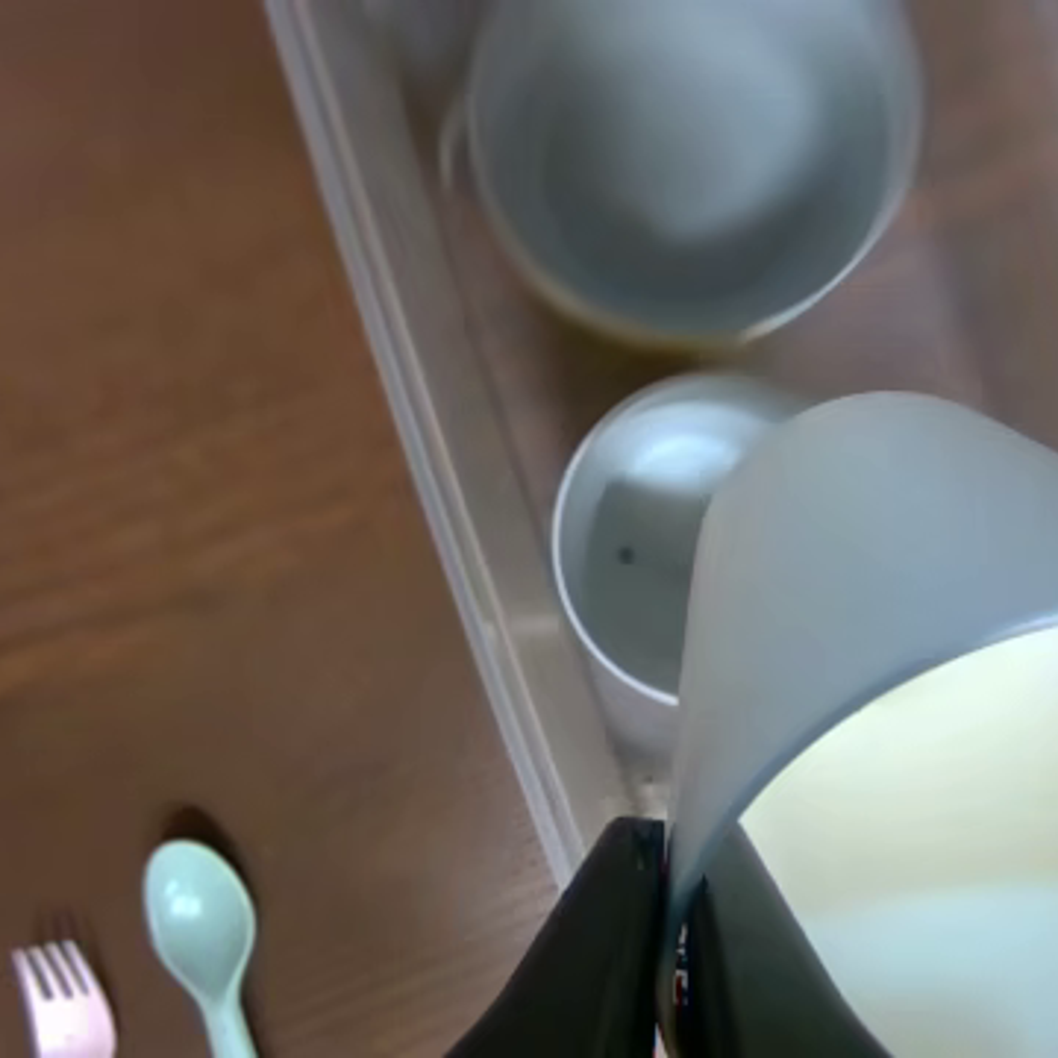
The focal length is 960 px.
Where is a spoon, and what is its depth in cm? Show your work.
Location: (198, 906)
Edge pixels: (154, 949), (251, 949)
Size in pixels = 251 - 154 = 97 px
Real size ≈ 3.4 cm
Depth = focal length · real size / size in pixels = 960 · 3.4 / 97 = 33.6 cm
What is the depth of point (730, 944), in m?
0.069
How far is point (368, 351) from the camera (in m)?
0.310
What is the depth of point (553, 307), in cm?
31.2
